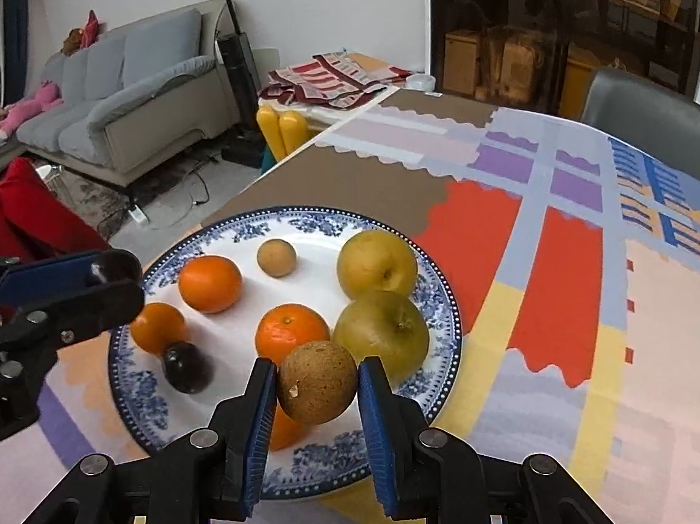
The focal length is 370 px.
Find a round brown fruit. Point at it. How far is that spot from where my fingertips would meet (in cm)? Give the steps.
Where the fingertips would meet: pixel (320, 371), depth: about 12.9 cm
Round brown fruit: pixel (319, 374), depth: about 11.1 cm
Forward = object depth - fingertip depth = 11.1 - 12.9 = -1.8 cm
Right of the fingertips: about 0.0 cm
Down from the fingertips: about -0.4 cm
Distance = sqrt(forward^2 + right^2 + down^2) = sqrt((-1.8)^2 + 0.0^2 + (-0.4)^2) = 1.8 cm
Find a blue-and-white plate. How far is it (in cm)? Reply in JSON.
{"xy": [326, 461], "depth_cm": 15.5}
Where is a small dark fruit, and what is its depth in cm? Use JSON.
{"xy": [188, 371], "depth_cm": 18.6}
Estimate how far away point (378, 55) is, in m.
1.41
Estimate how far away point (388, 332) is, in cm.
16.6
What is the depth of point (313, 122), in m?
1.13
